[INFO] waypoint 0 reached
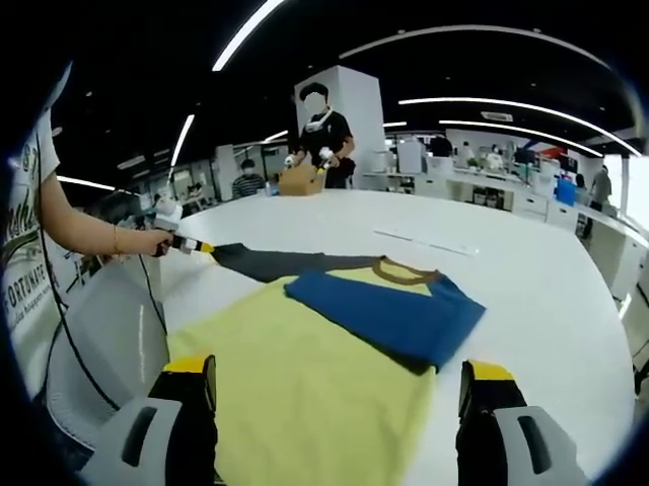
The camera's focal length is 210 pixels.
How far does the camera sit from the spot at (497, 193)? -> about 3.44 m
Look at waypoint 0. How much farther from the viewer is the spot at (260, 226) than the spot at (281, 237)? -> about 0.15 m
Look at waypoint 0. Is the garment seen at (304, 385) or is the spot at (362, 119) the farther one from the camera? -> the spot at (362, 119)
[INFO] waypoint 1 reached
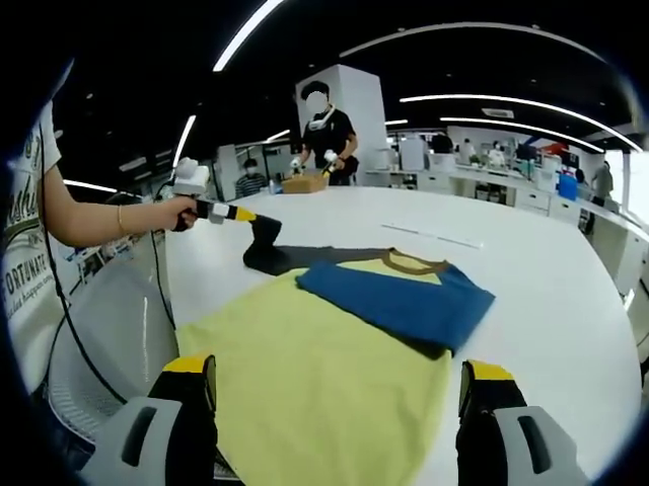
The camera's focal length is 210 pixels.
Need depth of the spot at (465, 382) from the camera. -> about 0.08 m
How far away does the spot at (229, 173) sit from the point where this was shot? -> about 4.92 m
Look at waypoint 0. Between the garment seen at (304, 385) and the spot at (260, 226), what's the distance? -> about 0.71 m
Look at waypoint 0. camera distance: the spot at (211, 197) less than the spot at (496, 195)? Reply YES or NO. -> NO
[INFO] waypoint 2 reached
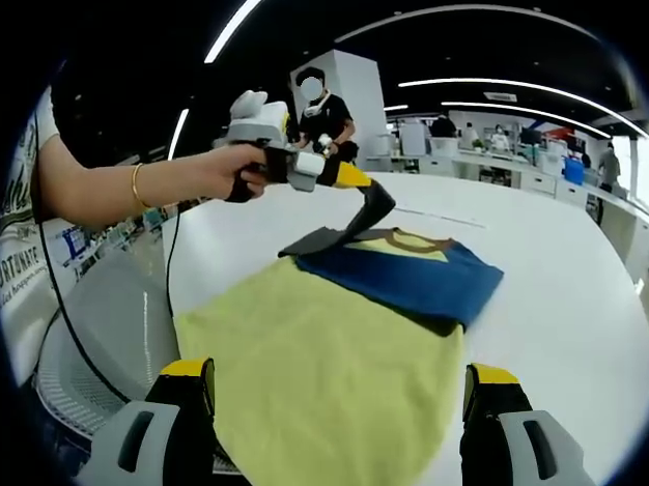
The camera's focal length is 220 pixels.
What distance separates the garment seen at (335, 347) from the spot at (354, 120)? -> about 3.19 m
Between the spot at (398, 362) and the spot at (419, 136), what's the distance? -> about 2.70 m
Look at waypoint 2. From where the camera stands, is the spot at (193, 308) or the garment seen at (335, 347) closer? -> the garment seen at (335, 347)
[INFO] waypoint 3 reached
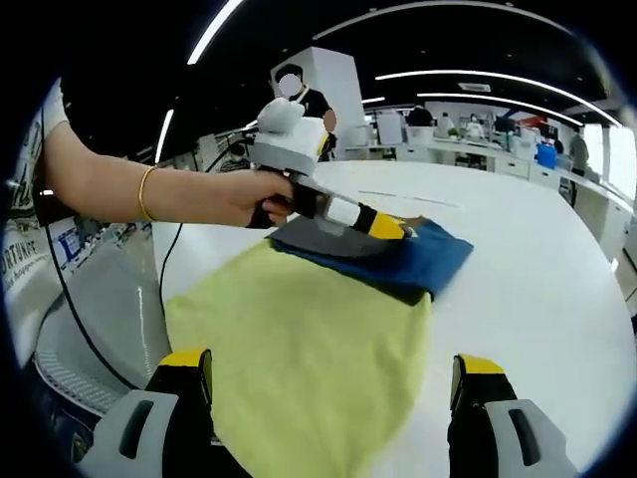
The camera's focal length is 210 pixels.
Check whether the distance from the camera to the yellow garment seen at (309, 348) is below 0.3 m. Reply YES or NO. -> YES
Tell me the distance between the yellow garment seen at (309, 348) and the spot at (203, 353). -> about 0.12 m
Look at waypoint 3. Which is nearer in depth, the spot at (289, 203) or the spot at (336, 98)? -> the spot at (289, 203)
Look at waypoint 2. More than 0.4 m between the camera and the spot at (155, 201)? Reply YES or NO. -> NO
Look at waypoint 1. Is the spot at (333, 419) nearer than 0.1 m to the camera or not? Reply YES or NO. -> NO
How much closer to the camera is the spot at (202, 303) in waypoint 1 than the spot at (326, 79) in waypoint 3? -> 1.97 m
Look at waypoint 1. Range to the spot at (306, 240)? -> about 0.58 m
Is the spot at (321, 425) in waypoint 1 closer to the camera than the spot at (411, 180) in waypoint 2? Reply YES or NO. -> YES
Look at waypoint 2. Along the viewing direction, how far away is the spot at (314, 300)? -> about 0.27 m
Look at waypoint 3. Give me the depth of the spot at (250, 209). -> about 0.21 m
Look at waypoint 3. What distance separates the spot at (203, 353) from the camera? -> about 0.08 m
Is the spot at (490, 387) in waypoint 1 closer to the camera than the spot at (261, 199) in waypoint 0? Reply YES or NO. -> YES
